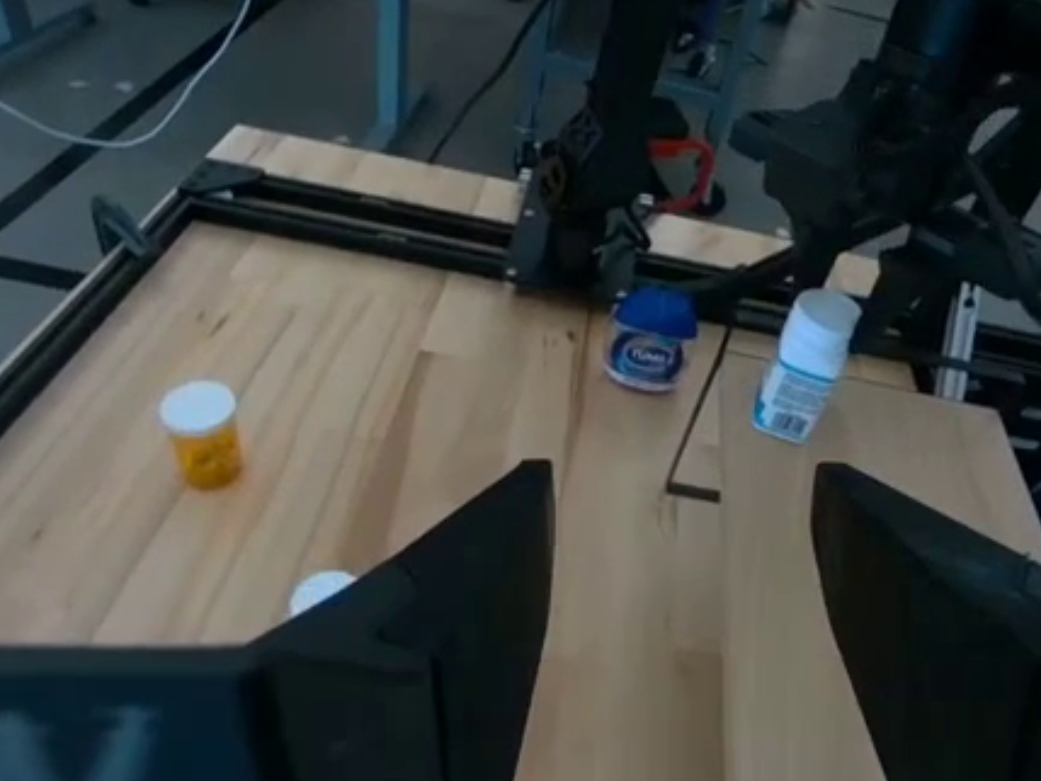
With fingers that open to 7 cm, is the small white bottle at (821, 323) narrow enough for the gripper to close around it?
yes
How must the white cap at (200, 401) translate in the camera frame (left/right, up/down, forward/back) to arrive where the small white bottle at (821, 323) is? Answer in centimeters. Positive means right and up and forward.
39.0, 4.7, -8.2
